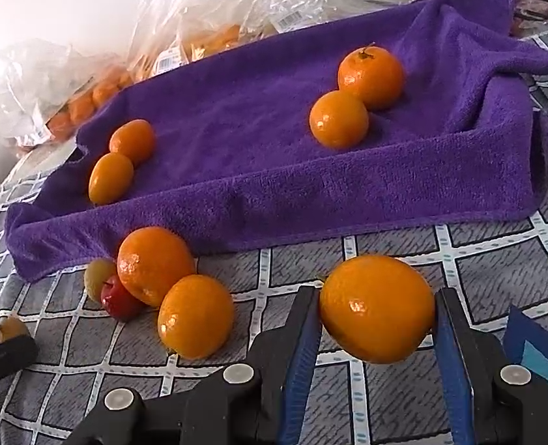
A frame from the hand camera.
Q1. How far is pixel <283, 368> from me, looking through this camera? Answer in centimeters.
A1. 8.3 centimeters

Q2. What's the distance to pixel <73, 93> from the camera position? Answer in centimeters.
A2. 44.7 centimeters

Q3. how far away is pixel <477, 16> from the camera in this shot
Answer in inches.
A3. 10.4 inches

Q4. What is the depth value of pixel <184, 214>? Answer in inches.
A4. 7.8 inches

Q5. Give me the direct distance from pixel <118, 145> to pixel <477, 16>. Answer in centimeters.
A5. 30.7 centimeters

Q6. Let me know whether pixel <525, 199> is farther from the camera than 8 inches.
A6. no

